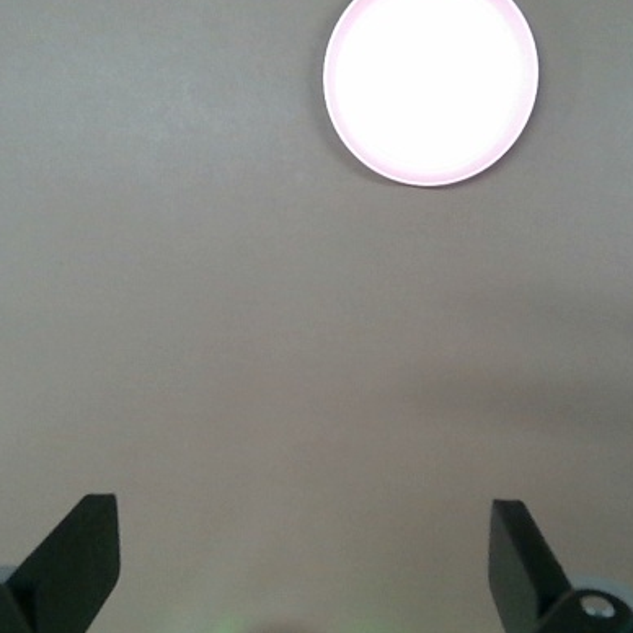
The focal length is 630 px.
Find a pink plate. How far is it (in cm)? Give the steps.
Position in the image: (431, 57)
Endpoints: (323, 75), (537, 75)
Size in pixels = 537 - 323 = 214 px
Actual size ≈ 19.8 cm
Depth = focal length × actual size / size in pixels = 630 × 19.8 / 214 = 58.3 cm
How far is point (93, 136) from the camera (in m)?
0.635
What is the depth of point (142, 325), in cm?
66.6
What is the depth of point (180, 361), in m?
0.671
